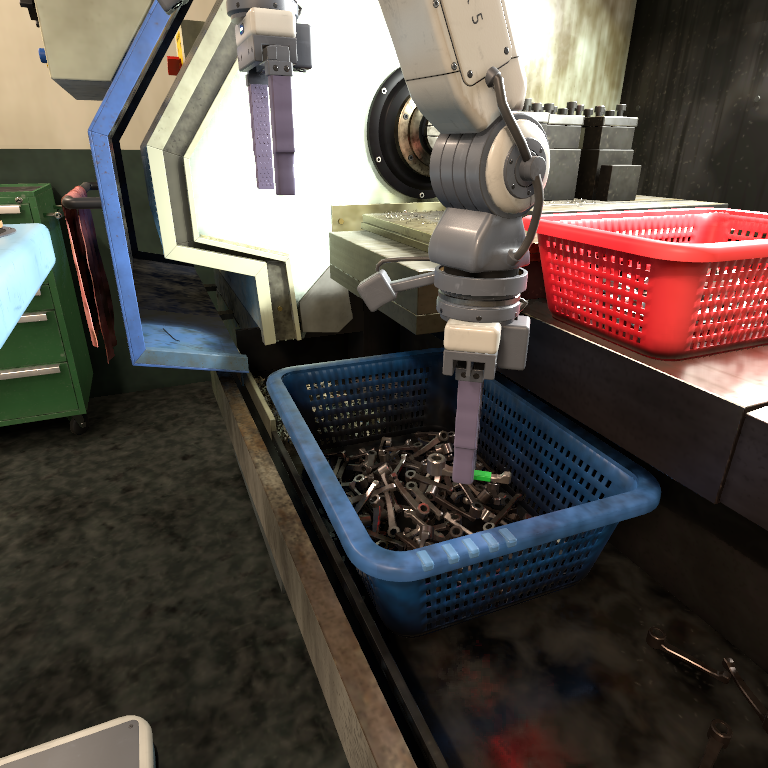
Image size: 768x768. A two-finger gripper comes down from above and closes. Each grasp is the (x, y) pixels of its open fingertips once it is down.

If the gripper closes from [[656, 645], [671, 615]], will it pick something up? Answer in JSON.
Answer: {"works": false, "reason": "finger_hits_object"}

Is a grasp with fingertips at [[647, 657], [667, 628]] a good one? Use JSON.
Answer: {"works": true}

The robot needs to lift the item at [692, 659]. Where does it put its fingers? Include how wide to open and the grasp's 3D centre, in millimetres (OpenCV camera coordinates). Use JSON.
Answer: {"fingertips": [[643, 630], [732, 691]], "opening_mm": 85, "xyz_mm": [293, 268, 524]}

